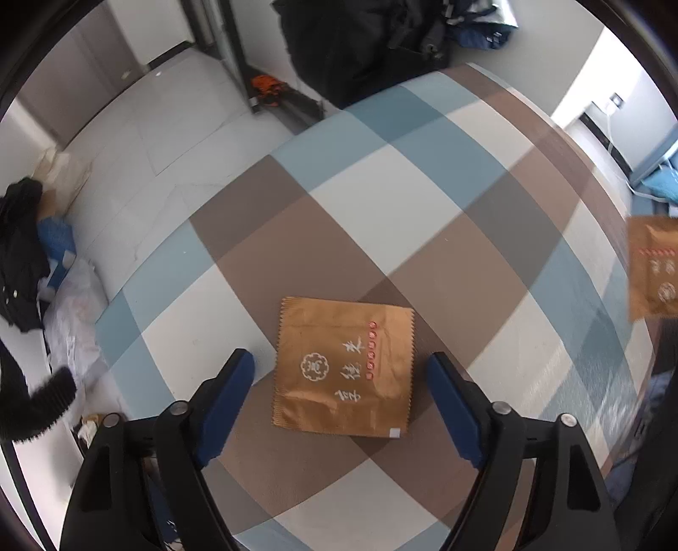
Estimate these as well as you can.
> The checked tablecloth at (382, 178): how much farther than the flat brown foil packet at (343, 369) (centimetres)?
3.3 cm
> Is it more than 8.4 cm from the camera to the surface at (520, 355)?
yes
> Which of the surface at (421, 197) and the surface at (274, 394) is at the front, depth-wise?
the surface at (274, 394)
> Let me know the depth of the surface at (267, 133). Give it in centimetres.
69.7 cm
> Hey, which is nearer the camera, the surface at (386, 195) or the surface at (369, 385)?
the surface at (369, 385)
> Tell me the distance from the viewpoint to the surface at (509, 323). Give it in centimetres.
12.1 cm
